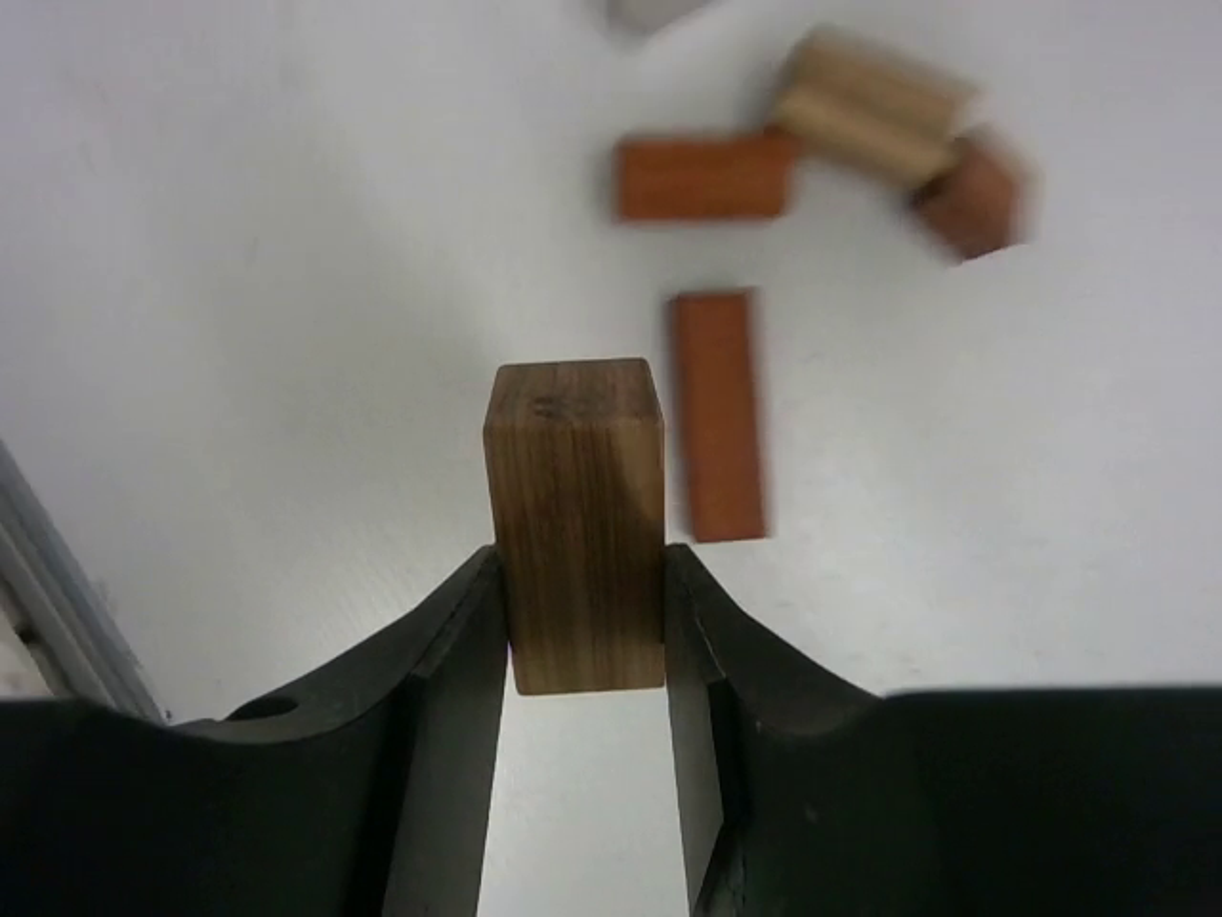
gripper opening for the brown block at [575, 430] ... 3.0 cm
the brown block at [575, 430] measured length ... 6.4 cm
